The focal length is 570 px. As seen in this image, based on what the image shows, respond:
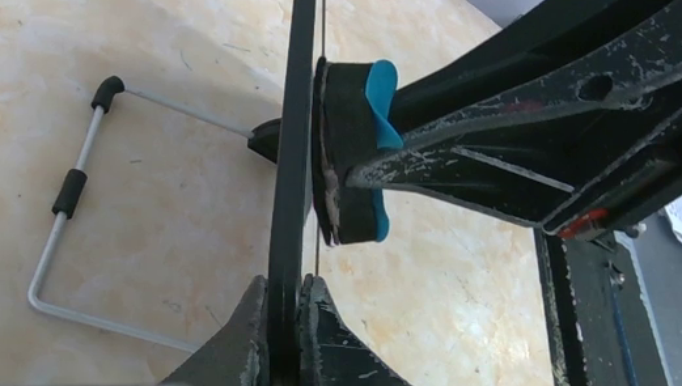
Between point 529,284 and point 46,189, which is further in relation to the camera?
point 529,284

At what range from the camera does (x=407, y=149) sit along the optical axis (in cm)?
18.2

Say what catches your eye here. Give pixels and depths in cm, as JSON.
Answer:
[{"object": "board", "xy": [295, 101], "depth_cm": 12.5}]

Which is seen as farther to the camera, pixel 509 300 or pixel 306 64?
pixel 509 300

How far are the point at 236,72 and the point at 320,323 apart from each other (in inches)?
13.13

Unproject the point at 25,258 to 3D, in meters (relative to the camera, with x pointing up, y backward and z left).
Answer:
(-0.031, -0.254, 0.150)

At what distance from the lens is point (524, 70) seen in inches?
7.07

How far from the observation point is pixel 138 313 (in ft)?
0.898

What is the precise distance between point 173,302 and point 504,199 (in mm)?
176

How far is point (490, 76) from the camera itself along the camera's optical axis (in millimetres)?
181

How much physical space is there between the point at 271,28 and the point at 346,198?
30.7cm

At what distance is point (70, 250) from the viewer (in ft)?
0.884

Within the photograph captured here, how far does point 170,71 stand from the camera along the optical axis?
0.374m

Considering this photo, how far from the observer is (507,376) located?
0.424 metres

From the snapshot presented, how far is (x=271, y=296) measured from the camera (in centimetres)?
11.4

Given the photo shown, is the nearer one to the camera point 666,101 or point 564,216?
point 666,101

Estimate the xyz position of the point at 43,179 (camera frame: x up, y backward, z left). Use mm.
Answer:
(7, -280, 155)

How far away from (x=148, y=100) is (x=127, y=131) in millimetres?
32
